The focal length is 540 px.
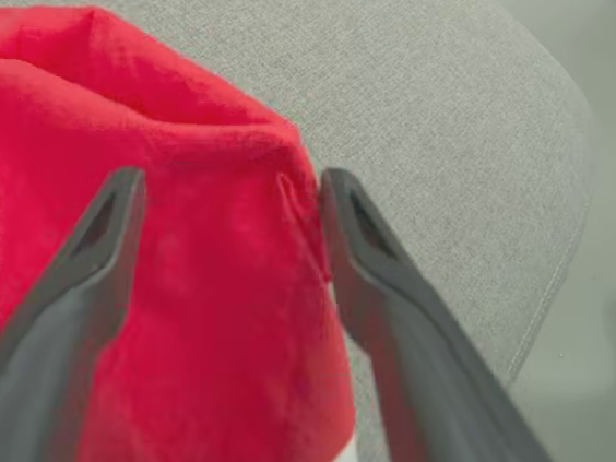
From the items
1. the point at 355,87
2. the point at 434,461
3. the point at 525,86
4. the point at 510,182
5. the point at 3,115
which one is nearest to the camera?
the point at 434,461

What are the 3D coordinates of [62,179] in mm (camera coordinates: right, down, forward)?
(-54, -11, 111)

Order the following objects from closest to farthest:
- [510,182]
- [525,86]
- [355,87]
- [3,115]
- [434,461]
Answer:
1. [434,461]
2. [3,115]
3. [355,87]
4. [510,182]
5. [525,86]

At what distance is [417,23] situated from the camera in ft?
1.16

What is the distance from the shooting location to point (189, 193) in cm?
11.2

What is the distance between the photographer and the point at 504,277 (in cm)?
31.6

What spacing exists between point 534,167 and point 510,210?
49 millimetres

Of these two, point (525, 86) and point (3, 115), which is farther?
point (525, 86)

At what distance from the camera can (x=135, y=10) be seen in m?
0.24

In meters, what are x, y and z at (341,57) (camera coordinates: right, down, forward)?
(0.019, -0.098, 0.298)

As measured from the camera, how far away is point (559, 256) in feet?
1.21

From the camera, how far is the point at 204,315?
121mm

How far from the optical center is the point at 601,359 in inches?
32.14

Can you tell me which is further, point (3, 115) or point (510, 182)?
point (510, 182)

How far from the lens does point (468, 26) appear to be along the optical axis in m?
0.39

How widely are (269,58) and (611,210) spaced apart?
2.899 ft

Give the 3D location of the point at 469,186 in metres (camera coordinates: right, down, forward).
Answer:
(0.089, -0.026, 0.317)

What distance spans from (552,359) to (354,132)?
1.990ft

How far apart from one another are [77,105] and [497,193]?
0.27 metres

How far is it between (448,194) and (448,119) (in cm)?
5.3

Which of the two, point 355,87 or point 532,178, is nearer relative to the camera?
point 355,87

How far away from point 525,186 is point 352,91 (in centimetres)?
13.3

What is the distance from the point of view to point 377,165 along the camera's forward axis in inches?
10.96
